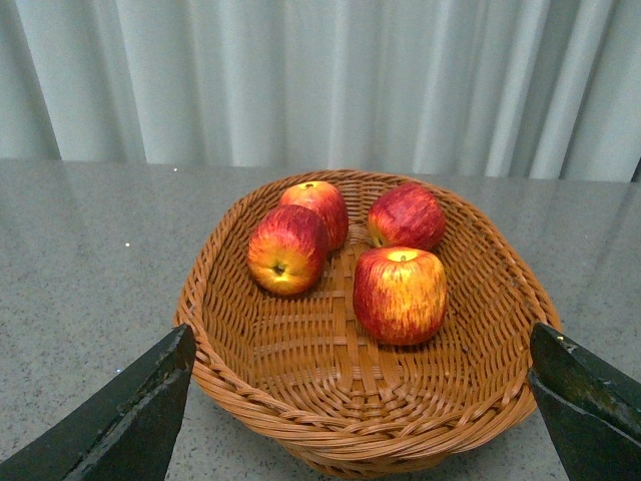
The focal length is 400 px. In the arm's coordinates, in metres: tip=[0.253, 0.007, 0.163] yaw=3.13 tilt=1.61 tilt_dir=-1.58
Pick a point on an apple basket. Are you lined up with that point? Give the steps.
Apple basket: at (241, 385)
Spot straight below the gripper: below the image
Error right in the image ≈ -0.045 m
Error up in the image ≈ 0.056 m
Image right, in the arm's axes = (cos(yaw), sin(yaw)) = (cos(3.13), sin(3.13)) = (-1.000, 0.012)
Image up, in the arm's axes = (-sin(yaw), cos(yaw)) = (-0.012, -1.000)
Move = error right × image right + error up × image up = -0.045 × (-1.000, 0.012) + 0.056 × (-0.012, -1.000) = (0.044, -0.057) m
Goal = tip + move = (0.253, 0.007) + (0.044, -0.057) = (0.297, -0.050) m
Length of the move = √(0.044² + (-0.057)²) = 0.072 m
Lined up (within 0.02 m)? 0.072 ≥ 0.02, so no
